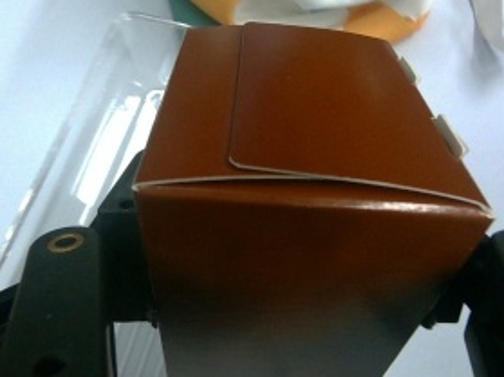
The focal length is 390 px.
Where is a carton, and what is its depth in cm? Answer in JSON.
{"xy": [315, 213], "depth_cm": 6.1}
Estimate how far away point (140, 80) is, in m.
0.289
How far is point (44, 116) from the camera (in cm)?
28.0
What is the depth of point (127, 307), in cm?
8.2
